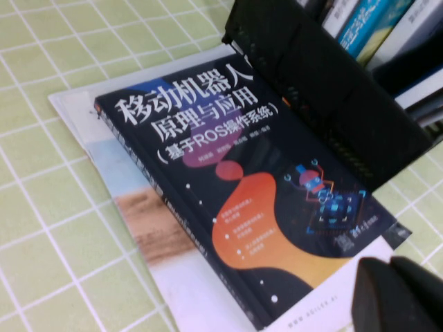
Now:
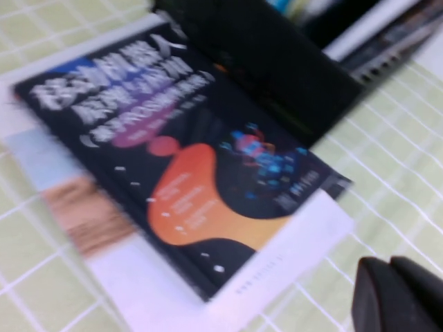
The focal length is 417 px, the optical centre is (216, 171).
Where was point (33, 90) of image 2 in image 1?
[118, 104]
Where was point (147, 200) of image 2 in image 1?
[213, 220]
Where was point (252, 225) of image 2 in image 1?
[308, 260]
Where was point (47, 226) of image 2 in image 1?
[114, 232]
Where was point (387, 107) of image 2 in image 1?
out of view
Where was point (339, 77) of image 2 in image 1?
[410, 127]
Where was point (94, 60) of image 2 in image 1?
[172, 82]
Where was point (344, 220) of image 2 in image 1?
hidden
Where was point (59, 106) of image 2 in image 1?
[139, 122]
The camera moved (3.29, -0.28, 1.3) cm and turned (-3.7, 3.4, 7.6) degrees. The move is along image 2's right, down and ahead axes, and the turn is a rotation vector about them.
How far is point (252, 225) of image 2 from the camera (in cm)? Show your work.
In image 1: (308, 260)
Lens distortion: small
Corrected for the turn = (308, 260) rotated by (3.7, -3.4, -7.6) degrees = (290, 220)
Shift in x = 290 - 252 = 38 px
Pixels from centre = 290 - 216 = 74 px
Depth = (focal length × move right - pixels from centre × move ahead) / shift = (417 × 3.29 - 74 × 1.3) / 38 = (1371.93 - 96.2) / 38 = 1275.73 / 38 = 33.6 cm
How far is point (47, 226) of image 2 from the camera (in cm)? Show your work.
In image 1: (114, 232)
Lens distortion: small
Corrected for the turn = (114, 232) rotated by (3.7, -3.4, -7.6) degrees = (96, 220)
Shift in x = 96 - 47 = 49 px
Pixels from centre = 96 - 216 = -120 px
Depth = (focal length × move right - pixels from centre × move ahead) / shift = (417 × 3.29 - (-120) × 1.3) / 49 = (1371.93 - (-156)) / 49 = 1527.93 / 49 = 31.2 cm
